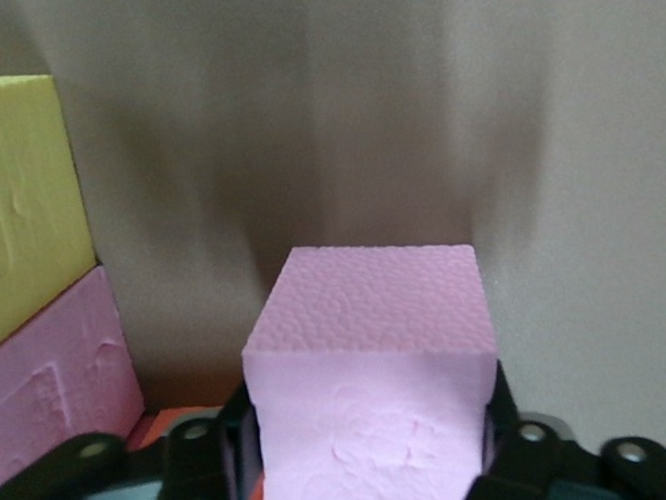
> An arrow drawn on the photo from the yellow block located at (31, 237) to the pink block located at (371, 347) points which way horizontally, right or left?
right
> If this image were projected onto a thin screen and watched from in front of the screen, would the pink block located at (371, 347) appear to the right or left of the yellow block located at (31, 237)?
right
> Which of the yellow block located at (31, 237) or the pink block located at (371, 347) leaves more empty space between itself and the top of the image?
the pink block
